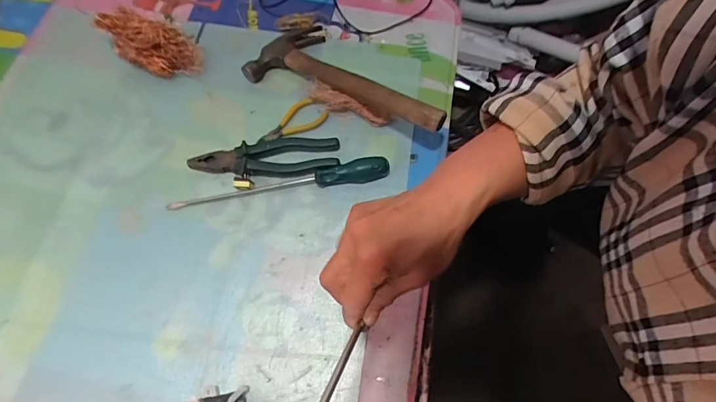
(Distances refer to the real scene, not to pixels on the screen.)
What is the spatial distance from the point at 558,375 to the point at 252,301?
26.26 inches

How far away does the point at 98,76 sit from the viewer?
0.603 metres

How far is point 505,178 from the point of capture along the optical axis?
0.324 m

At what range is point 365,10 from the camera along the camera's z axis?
2.186ft

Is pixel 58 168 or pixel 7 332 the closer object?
pixel 7 332

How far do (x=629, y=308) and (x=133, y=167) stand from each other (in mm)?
563

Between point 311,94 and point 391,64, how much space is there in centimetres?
13.9

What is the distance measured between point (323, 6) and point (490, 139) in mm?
439

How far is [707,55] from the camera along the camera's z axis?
23.0cm

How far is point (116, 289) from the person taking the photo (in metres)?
0.509

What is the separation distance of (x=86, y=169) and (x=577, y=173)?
576mm

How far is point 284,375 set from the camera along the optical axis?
0.483 metres

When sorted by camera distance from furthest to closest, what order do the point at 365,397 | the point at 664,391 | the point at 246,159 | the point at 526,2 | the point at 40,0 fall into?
the point at 526,2 > the point at 40,0 > the point at 246,159 > the point at 365,397 > the point at 664,391

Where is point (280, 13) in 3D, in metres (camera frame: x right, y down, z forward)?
(-0.118, -0.285, 0.659)

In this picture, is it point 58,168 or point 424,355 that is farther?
point 58,168

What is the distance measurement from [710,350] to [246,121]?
543 millimetres

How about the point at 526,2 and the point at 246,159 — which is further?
the point at 526,2

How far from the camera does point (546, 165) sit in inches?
13.07

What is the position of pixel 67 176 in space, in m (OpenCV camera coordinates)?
(-0.381, -0.032, 0.570)

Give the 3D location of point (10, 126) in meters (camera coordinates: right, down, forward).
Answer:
(-0.472, -0.101, 0.590)

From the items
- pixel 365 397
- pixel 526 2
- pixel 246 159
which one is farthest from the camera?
pixel 526 2

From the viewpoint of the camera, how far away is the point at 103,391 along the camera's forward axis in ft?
1.564

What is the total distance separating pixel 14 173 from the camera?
0.569 m
